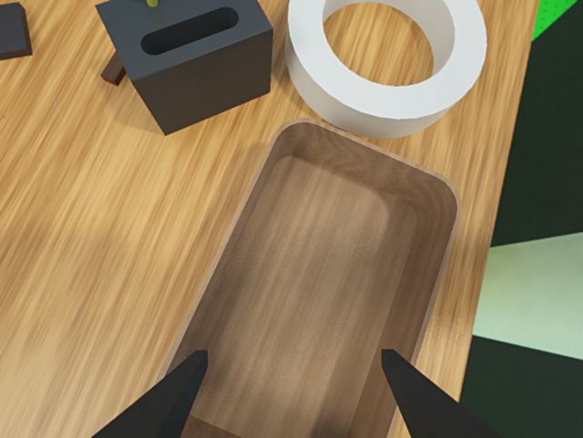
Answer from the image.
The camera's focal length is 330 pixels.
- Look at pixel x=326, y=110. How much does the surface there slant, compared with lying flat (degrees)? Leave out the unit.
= 90
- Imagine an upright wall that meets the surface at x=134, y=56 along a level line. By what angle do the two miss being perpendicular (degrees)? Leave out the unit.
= 0
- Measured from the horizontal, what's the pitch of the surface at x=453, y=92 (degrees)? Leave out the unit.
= 0
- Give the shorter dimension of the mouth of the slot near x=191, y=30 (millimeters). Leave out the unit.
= 11
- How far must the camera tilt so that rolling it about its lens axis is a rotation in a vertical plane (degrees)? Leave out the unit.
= 78
